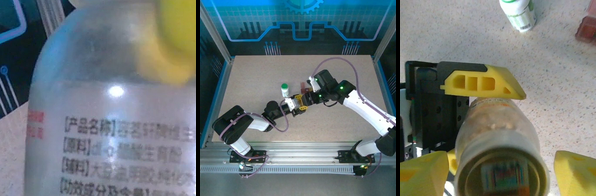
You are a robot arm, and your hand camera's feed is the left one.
1. Tell which is farther away: the surface at x=4, y=150 or the surface at x=91, y=176.
The surface at x=4, y=150
2. Give me the range from the camera to the surface at x=70, y=122.
51 millimeters
3. Which object has the greater depth, the surface at x=65, y=138 or the surface at x=13, y=82?
The surface at x=13, y=82
4. How far does the camera sit from the surface at x=1, y=163?
541 millimeters
5. I'd like the distance from the camera to the surface at x=16, y=139.
609 millimeters
6. Checking: how far is the surface at x=65, y=138 from the surface at x=4, y=150?
556 millimeters
